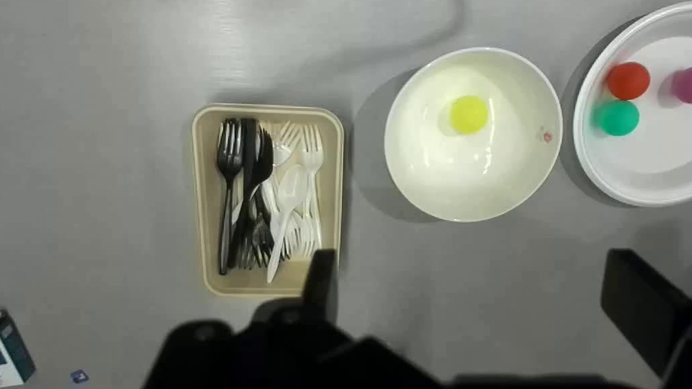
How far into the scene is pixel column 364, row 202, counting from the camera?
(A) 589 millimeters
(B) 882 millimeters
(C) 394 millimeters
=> A
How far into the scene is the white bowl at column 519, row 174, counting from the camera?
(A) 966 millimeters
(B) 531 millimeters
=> B
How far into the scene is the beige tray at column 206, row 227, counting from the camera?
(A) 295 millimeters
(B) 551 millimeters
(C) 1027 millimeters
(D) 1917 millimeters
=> B
